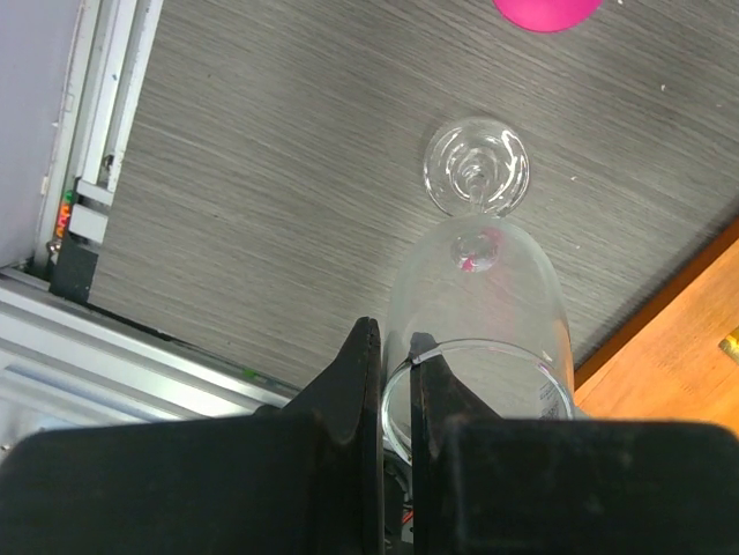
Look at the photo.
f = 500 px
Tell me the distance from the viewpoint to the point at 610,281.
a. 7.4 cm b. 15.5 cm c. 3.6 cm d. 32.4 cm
d

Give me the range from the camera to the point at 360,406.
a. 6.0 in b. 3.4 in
b

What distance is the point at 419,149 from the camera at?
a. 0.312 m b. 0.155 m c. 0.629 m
a

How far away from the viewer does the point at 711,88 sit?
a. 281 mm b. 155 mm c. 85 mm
a

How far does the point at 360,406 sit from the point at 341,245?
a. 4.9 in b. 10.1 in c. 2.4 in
b

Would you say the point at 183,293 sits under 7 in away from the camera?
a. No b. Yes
a

